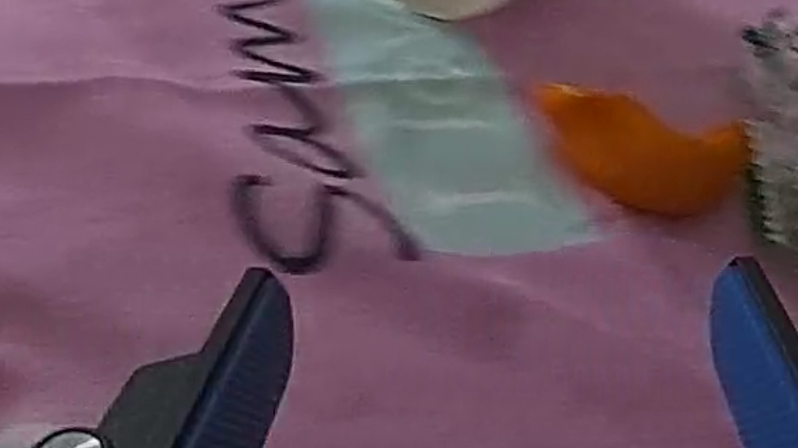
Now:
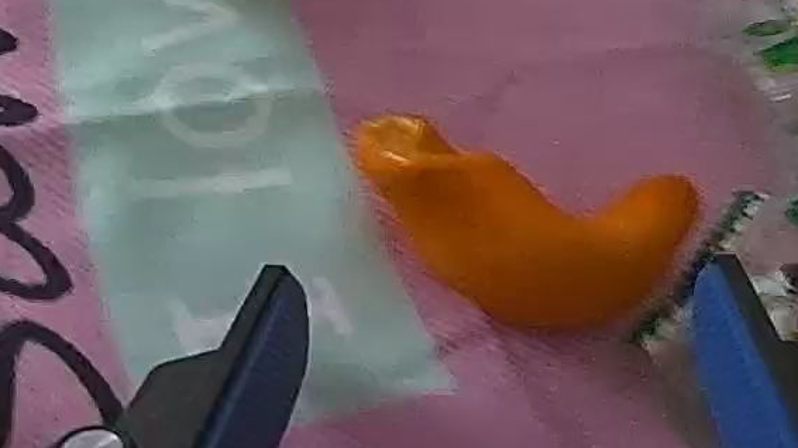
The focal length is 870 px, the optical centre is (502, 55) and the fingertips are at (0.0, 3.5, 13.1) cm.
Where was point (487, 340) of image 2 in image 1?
[622, 219]
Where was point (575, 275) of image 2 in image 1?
[684, 170]
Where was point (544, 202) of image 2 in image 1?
[663, 126]
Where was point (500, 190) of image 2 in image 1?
[635, 116]
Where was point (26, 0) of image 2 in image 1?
[294, 13]
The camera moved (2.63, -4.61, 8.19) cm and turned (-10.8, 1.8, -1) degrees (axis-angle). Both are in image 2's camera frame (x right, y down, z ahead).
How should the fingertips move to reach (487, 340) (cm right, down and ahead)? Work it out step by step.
Same point in image 1: (622, 219)
Lens distortion: small
Corrected for the turn = (622, 219) rotated by (10.8, -1.8, 1) degrees = (591, 55)
Shift in y = 55 - 340 = -285 px
Pixels from centre = 55 - 55 = 0 px
Depth = (focal length × move down - pixels from centre × move ahead) / shift = (870 × (-4.61) - 0 × 8.19) / (-285) = (-4010.7 - 0) / (-285) = -4010.7 / (-285) = 14.1 cm
Right of the camera ≈ -0.3 cm
Down from the camera ≈ 4.8 cm
Offset = (right, down, depth) - fingertips = (-0.3, 4.8, 14.1) - (0.0, 3.5, 13.1) = (-0.3, 1.3, 1.0) cm
Between the fingers? maybe
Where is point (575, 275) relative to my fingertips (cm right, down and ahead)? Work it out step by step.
Same point in image 1: (684, 170)
Lens distortion: small
Corrected for the turn = (684, 170) rotated by (10.8, -1.8, 1) degrees = (654, 8)
Shift in y = 8 - 275 = -267 px
Pixels from centre = 8 - 55 = -47 px
Depth = (focal length × move down - pixels from centre × move ahead) / shift = (870 × (-4.61) - (-47) × 8.19) / (-267) = (-4010.7 - (-384.93)) / (-267) = -3625.77 / (-267) = 13.6 cm
Right of the camera = (x - centre x) × depth / focal length = (575 - 502) × 13.6 / 870 = 1.1 cm
Down from the camera = (y - centre y) × depth / focal length = (275 - 55) × 13.6 / 870 = 3.4 cm
Offset = (right, down, depth) - fingertips = (1.1, 3.4, 13.6) - (0.0, 3.5, 13.1) = (1.1, -0.1, 0.5) cm
Between the fingers? yes
